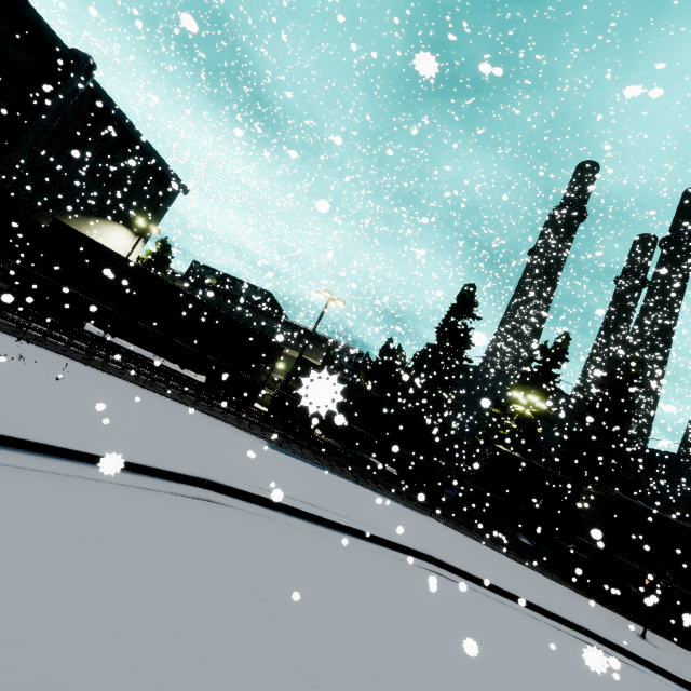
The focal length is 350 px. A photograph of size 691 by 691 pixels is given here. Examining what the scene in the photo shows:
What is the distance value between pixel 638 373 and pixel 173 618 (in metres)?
34.7

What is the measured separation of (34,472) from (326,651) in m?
4.52

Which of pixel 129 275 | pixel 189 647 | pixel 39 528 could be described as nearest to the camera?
pixel 189 647

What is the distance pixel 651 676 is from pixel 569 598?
360 centimetres

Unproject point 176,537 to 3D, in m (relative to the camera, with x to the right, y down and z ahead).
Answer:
(-2.40, 2.72, 4.91)

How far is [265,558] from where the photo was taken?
5520 mm

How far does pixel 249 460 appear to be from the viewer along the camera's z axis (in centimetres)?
984

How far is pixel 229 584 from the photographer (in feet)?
14.6

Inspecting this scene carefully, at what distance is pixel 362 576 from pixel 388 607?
0.85m

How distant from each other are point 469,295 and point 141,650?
35124mm

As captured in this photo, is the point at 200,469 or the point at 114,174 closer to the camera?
the point at 200,469

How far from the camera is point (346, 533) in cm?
846

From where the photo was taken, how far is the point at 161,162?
3173 centimetres

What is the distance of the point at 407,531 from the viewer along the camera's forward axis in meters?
10.8

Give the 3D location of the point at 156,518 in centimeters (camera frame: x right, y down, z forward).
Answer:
(-280, 256, 511)

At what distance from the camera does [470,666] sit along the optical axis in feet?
17.8

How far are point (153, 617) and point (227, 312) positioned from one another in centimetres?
3200

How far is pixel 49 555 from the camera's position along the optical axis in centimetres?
351

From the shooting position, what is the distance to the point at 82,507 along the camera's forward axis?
14.8ft

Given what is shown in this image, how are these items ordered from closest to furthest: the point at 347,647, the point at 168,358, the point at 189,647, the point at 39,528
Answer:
the point at 189,647, the point at 39,528, the point at 347,647, the point at 168,358

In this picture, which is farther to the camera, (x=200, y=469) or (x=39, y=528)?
(x=200, y=469)

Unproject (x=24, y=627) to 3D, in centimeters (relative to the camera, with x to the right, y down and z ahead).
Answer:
(-251, 220, 270)

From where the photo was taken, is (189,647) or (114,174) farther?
(114,174)
